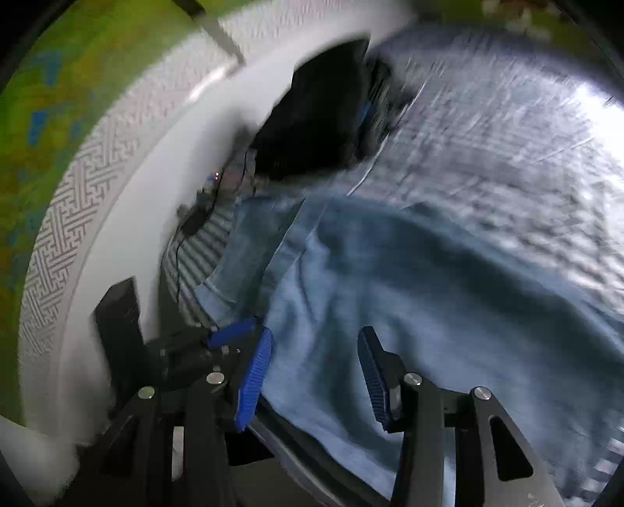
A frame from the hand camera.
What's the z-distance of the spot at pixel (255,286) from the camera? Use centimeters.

It's 26.5 cm away.

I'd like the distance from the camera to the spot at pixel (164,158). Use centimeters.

46.5 cm, roughly.

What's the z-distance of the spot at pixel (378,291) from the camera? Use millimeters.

The spot at pixel (378,291) sits about 204 mm away.

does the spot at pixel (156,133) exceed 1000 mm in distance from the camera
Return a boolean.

False

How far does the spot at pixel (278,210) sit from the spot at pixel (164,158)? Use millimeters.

~414 mm

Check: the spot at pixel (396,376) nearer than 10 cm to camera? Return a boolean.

True

